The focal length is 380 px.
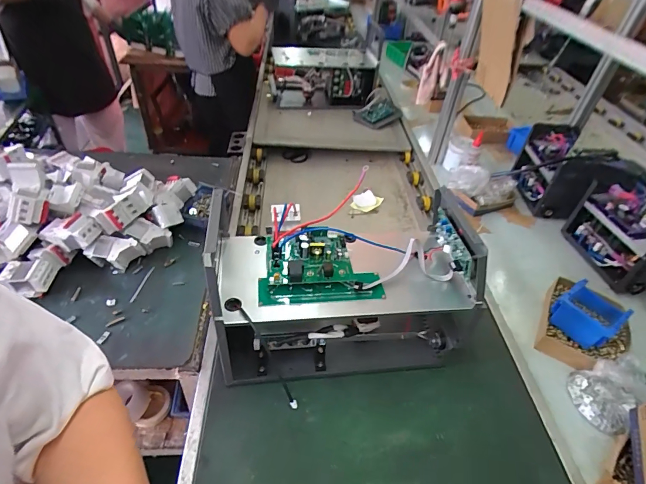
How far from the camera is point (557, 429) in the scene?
2.318 feet

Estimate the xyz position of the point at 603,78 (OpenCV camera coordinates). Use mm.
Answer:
(876, -512, 1172)

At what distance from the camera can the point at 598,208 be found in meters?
0.98

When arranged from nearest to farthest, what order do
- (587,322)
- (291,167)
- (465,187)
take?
(587,322), (465,187), (291,167)

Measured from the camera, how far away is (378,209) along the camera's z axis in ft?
4.10

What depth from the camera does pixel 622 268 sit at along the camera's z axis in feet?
3.15

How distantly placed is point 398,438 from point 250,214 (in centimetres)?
74.0

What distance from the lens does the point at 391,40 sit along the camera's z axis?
7.757ft

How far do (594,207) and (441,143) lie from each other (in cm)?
51.0

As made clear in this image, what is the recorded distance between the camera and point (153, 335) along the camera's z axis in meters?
0.76

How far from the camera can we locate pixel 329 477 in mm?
598

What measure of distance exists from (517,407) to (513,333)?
0.23m

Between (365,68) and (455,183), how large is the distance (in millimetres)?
628

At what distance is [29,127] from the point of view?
1751mm

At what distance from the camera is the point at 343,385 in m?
0.70

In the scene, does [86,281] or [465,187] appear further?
[465,187]

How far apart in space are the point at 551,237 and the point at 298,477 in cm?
95.5

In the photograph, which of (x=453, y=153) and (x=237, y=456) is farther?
(x=453, y=153)

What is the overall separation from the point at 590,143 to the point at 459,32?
91.0 cm

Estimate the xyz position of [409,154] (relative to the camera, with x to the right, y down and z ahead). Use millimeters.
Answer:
(323, -327, 1403)

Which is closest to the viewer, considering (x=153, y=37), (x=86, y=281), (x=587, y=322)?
(x=587, y=322)

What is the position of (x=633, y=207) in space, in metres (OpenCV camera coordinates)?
(0.788, -0.088, 0.952)
